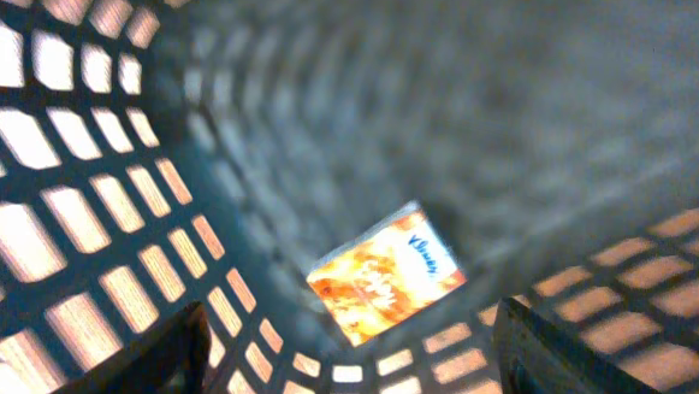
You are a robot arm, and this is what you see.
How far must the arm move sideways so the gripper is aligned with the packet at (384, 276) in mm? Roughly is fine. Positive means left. -17
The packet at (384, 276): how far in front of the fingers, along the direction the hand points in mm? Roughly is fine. 104
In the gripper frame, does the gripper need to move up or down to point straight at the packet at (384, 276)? down
